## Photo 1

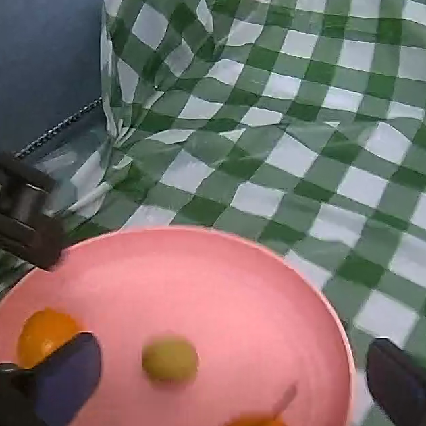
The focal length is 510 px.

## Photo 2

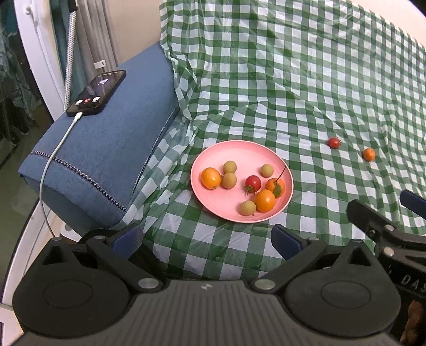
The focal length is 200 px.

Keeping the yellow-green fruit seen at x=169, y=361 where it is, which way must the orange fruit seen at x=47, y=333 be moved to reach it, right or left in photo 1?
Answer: right
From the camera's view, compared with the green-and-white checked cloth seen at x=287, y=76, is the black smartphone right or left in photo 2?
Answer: left
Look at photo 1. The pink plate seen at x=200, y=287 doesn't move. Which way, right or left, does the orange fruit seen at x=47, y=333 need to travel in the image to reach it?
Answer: right
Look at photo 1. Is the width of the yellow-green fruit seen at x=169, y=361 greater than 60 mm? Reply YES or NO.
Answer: NO
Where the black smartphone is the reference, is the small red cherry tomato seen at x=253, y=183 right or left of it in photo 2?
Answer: right
